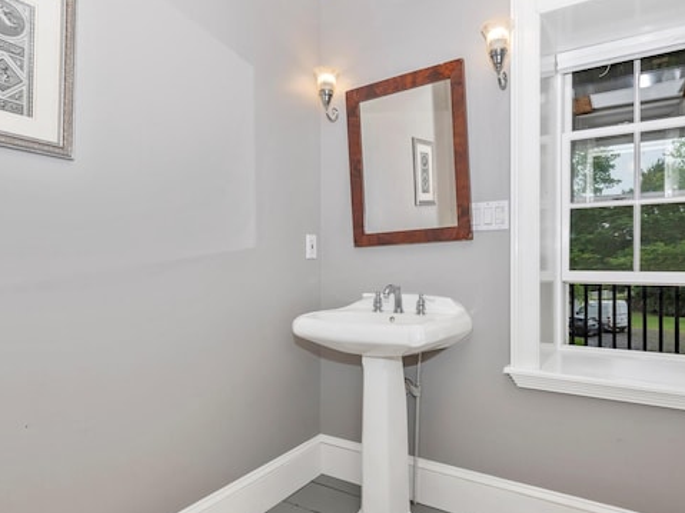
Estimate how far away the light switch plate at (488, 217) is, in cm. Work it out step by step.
Opposite edges: (471, 215), (509, 215)
Actual size ≈ 15.4 cm
Size in the image = 509 - 471 = 38 px
Focal length ≈ 450 px
Depth = focal length × actual size / size in the image = 450 × 15.4 / 38 = 182.4 cm
